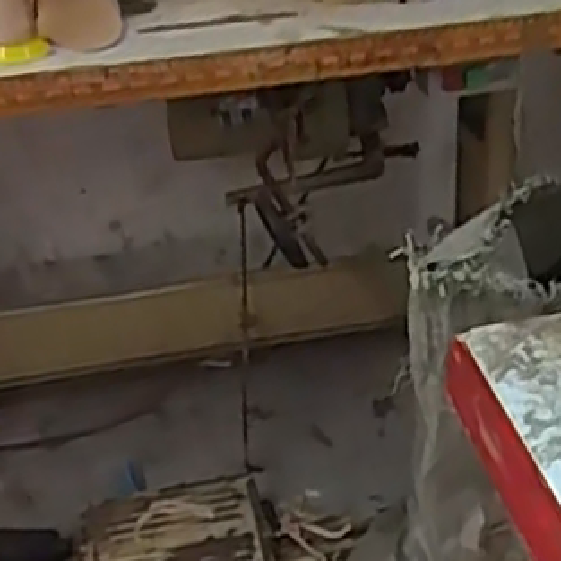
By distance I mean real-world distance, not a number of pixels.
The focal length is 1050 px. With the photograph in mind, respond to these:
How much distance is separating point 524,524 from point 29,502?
1.168 m

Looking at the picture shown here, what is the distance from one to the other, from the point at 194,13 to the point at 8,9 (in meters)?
0.193

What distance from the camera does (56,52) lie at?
940 millimetres

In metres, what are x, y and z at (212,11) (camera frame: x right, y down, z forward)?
(-0.067, -0.266, 1.037)

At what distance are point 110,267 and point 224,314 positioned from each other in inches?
10.56

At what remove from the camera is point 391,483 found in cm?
147.9

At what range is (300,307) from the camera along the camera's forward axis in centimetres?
146.3

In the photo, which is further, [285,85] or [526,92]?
[526,92]

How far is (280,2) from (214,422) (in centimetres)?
75.5

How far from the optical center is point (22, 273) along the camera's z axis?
1.586 meters

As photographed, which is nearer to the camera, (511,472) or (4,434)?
(511,472)

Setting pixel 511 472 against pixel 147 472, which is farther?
pixel 147 472

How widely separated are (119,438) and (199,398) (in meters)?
0.139

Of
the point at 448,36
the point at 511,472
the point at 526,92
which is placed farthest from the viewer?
the point at 526,92

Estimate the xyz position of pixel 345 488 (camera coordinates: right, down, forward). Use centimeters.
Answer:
(9.2, 29.6, 149.1)

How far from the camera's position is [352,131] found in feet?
4.368

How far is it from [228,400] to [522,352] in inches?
46.48

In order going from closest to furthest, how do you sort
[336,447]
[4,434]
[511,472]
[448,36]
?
[511,472] → [448,36] → [336,447] → [4,434]

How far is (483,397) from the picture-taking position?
0.505 metres

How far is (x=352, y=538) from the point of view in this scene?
4.506 ft

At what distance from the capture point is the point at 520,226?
0.930 m

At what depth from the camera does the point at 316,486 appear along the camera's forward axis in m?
1.515

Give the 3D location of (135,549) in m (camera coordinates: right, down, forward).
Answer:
(-0.183, 0.340, 1.337)
